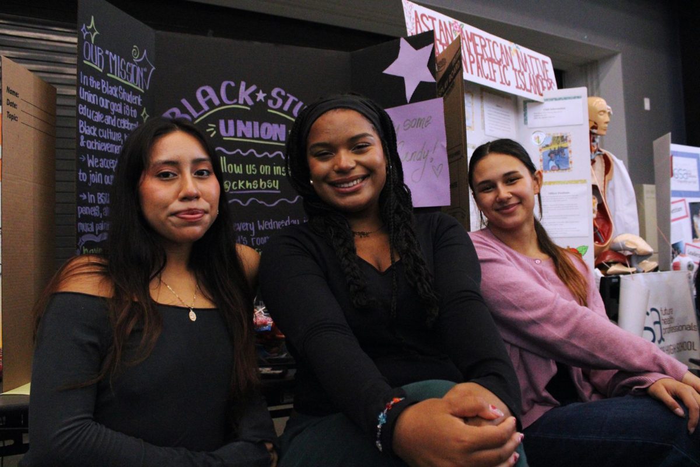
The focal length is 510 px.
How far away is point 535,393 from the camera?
154cm

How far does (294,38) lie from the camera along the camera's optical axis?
427 cm

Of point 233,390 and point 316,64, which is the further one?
point 316,64

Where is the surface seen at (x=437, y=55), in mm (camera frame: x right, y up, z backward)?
(428, 871, -2518)

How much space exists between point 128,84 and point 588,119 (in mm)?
2507

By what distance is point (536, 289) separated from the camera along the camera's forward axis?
5.08ft

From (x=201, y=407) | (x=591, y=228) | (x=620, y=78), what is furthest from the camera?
(x=620, y=78)

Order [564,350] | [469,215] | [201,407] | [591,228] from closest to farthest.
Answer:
[201,407]
[564,350]
[469,215]
[591,228]

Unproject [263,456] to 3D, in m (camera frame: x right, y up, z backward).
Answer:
(-0.21, -0.54, -1.24)

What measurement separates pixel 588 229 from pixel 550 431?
1.81m

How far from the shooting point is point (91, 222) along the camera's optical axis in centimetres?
181

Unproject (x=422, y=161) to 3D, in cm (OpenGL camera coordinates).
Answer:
(31, 31, -219)

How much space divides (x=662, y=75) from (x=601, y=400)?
5.75 metres

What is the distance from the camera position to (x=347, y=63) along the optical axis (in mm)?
2490

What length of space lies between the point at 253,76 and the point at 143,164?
3.77 ft

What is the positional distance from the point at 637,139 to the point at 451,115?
440 cm

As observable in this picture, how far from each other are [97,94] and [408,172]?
4.06 feet

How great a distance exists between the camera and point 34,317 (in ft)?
4.11

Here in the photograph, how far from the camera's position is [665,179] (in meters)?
3.52

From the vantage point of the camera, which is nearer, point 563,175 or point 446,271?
point 446,271

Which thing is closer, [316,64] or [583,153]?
[316,64]

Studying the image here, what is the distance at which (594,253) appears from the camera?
3.13m

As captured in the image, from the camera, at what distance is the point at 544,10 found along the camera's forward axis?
4.88 metres
